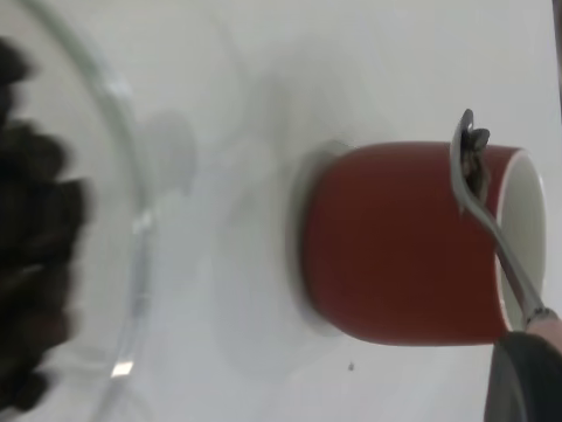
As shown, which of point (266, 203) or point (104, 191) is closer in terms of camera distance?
point (104, 191)

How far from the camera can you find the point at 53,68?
0.694 ft

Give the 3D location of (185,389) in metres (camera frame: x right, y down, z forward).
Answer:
(-0.034, 0.063, 0.251)

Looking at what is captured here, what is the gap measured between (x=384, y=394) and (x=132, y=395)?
0.187m

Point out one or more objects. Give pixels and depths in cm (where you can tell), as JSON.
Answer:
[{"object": "spoon", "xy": [457, 168]}, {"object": "red cup", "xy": [402, 243], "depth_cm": 27.5}]

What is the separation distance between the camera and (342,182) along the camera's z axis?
301 millimetres

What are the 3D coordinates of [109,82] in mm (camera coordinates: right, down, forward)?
(-54, -40, 226)

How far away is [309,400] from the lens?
318 millimetres

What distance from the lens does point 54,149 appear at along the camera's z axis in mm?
121

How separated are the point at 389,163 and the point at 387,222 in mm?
31

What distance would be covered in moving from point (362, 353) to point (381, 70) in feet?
0.495

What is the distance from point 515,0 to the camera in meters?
0.618

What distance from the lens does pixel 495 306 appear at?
0.262 metres

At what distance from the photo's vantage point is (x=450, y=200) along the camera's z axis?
0.884ft

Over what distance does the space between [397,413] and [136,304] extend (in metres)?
0.211

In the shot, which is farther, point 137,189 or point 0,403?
point 137,189

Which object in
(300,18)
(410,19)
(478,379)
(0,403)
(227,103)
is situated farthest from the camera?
(478,379)

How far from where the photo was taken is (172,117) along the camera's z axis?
0.249 m
